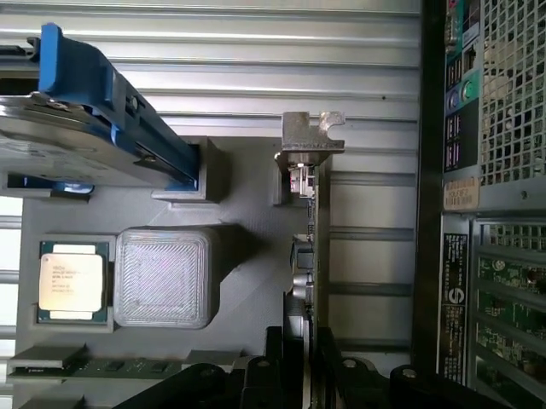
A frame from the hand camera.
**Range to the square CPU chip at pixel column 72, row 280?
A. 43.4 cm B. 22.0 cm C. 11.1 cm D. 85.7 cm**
B. 22.0 cm

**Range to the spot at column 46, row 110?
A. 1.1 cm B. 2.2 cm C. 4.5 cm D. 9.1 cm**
D. 9.1 cm

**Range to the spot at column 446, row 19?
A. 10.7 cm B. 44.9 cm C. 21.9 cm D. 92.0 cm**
C. 21.9 cm

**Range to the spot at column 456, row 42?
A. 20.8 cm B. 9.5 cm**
A. 20.8 cm

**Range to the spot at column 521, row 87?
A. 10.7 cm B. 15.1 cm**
B. 15.1 cm

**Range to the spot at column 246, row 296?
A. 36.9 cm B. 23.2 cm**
B. 23.2 cm

